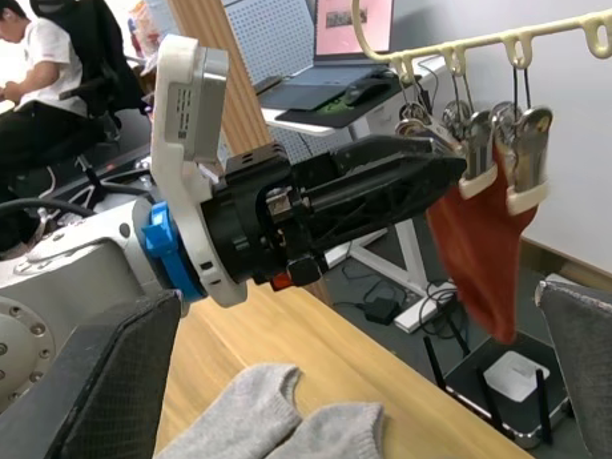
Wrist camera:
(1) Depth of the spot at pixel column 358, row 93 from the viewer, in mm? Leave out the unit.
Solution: 1112
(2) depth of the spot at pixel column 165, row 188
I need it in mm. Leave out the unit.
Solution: 226
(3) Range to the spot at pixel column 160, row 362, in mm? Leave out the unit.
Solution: 94
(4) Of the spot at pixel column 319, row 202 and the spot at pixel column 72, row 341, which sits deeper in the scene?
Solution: spot at pixel column 319, row 202
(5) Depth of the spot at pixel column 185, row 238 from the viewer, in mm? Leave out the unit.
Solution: 234
